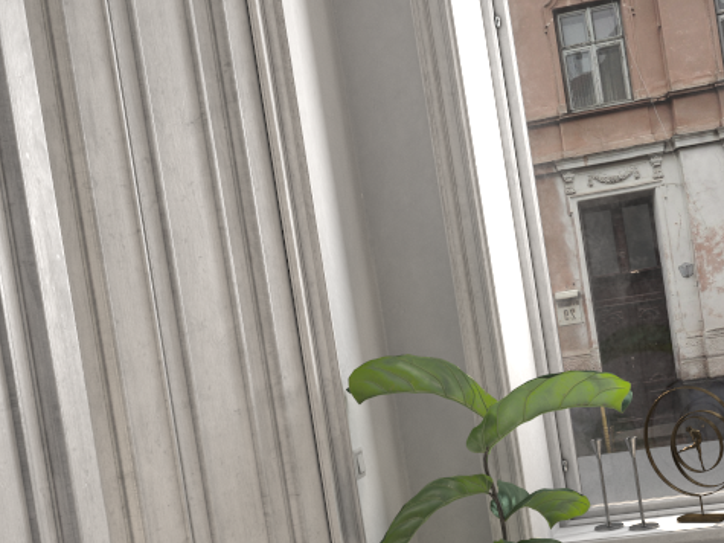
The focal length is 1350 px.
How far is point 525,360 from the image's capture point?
4283 mm

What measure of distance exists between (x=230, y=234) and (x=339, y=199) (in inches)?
25.1

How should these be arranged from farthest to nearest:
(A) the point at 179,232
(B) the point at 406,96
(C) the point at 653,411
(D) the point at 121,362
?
1. (C) the point at 653,411
2. (B) the point at 406,96
3. (A) the point at 179,232
4. (D) the point at 121,362

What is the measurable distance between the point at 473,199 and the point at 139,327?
131 centimetres

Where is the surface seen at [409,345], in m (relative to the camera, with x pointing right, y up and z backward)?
(0.14, -0.22, -4.09)

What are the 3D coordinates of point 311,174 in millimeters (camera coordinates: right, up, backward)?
(-134, 261, -3701)

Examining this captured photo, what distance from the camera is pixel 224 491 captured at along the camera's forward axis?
320 cm

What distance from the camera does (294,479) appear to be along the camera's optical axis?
3.35 m

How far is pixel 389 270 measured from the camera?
4.10 meters

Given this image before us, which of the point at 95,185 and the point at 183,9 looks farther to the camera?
the point at 183,9

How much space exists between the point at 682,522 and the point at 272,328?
161 cm

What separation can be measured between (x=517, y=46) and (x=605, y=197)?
0.58 m

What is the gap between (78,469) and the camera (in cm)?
233

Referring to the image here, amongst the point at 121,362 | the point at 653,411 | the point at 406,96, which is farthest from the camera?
the point at 653,411

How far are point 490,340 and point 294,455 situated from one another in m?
0.89

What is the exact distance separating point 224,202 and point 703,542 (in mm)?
1885

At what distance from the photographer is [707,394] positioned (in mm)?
4093

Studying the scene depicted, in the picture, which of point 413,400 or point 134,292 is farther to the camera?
point 413,400

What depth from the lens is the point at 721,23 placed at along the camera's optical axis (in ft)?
14.1

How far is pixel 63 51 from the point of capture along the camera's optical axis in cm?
300

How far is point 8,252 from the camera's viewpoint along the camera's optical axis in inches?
89.6

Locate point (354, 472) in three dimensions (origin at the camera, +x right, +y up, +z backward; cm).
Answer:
(-2, -52, -350)

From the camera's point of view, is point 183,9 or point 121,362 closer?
point 121,362
